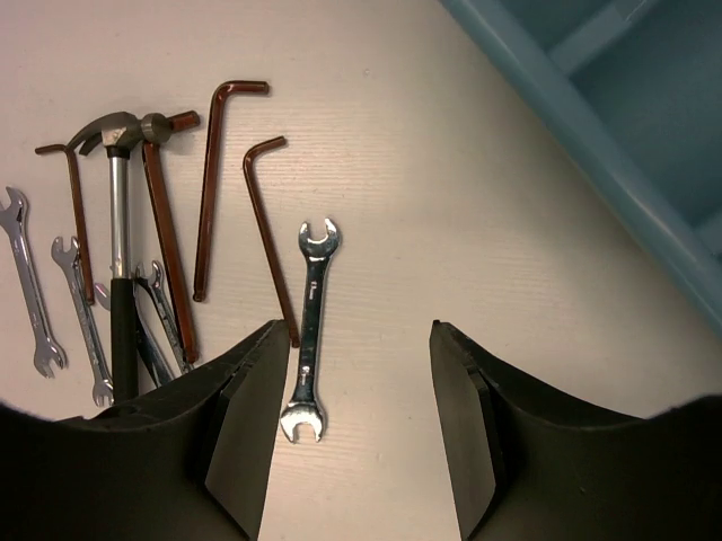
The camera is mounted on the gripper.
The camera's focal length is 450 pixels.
Input: Where along the depth axis is pixel x=406, y=481, counting from the camera, in millimetres? Leave out the unit.
Output: 302
Input: How far do you reckon pixel x=216, y=415 is from pixel x=343, y=30, in millimetres? Leave out the unit.
Output: 292
Input: Estimate the real-world distance between pixel x=373, y=46 and pixel x=406, y=481. Report lengths in millimetres. Leave out the unit.
Output: 296
Input: Does pixel x=216, y=415 or pixel x=373, y=46 sit farther from the camera?
Output: pixel x=373, y=46
Input: From where the camera sits, does pixel x=343, y=30 lie nearer than pixel x=175, y=402?
Output: No.
Input: hey which is further back, pixel x=128, y=361 or pixel x=659, y=210
Output: pixel x=128, y=361
Input: Roughly how far is pixel x=659, y=210 from pixel x=128, y=361 in the actual scene, in millimetres? Leave out the unit.
Output: 331
